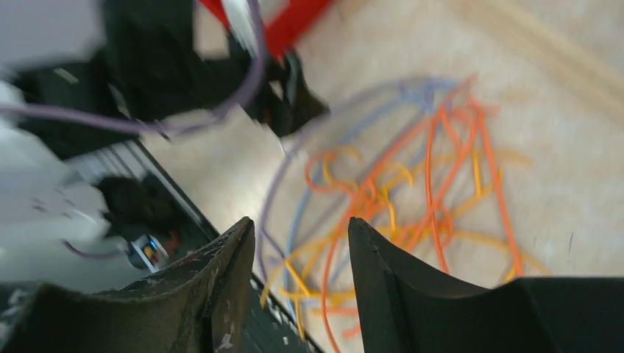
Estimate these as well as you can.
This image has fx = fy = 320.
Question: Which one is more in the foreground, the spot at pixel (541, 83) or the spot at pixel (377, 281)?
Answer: spot at pixel (377, 281)

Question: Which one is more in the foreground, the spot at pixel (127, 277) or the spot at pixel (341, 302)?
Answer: spot at pixel (341, 302)

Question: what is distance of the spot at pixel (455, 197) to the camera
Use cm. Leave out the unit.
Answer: 44.4

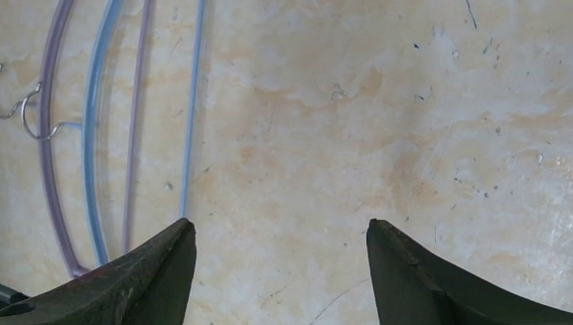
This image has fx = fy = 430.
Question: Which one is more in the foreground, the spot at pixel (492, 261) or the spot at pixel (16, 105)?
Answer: spot at pixel (492, 261)

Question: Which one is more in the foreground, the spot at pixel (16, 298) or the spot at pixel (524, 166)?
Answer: spot at pixel (524, 166)

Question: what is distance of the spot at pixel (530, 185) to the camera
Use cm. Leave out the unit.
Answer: 26.9

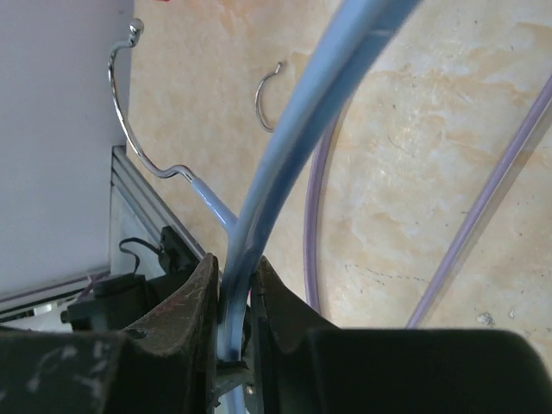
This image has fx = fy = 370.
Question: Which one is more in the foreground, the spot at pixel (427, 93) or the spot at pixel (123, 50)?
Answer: spot at pixel (427, 93)

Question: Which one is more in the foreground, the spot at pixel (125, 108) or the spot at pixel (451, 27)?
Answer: spot at pixel (451, 27)

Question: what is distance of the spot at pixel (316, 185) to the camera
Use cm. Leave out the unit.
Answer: 29.5

